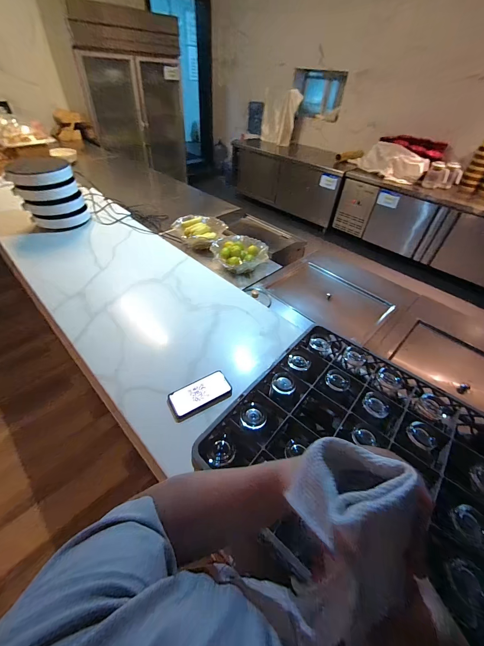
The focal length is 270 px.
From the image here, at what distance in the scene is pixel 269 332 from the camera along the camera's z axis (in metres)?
0.924

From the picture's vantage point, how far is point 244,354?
84.2cm

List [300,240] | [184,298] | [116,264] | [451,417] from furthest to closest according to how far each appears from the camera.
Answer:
[300,240] > [116,264] > [184,298] > [451,417]

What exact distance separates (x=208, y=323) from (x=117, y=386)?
348 millimetres

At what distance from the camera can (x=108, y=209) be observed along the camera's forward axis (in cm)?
156.0

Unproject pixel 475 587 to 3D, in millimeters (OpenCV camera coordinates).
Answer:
(332, 376, 378)

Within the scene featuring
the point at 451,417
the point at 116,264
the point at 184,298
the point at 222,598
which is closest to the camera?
the point at 222,598

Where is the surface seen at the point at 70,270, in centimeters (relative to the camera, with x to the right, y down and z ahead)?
(-73.0, -22.2, 113.4)

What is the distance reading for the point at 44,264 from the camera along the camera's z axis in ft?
3.810

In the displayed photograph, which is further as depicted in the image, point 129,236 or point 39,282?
point 129,236

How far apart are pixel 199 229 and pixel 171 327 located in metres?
0.867

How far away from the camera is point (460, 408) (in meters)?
0.611

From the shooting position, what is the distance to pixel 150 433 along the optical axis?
0.649m

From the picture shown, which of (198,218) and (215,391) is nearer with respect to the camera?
(215,391)

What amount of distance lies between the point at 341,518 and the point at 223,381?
0.581 metres

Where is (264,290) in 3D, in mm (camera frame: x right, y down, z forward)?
(105, -154, 1256)

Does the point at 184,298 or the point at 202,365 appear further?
the point at 184,298

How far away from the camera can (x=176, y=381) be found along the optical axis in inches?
29.63

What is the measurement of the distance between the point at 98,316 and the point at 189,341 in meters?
0.360

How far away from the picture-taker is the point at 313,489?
21.9 cm

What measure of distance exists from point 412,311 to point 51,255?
172.1 centimetres

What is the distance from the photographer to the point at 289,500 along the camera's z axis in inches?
8.63

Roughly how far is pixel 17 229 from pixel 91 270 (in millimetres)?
644
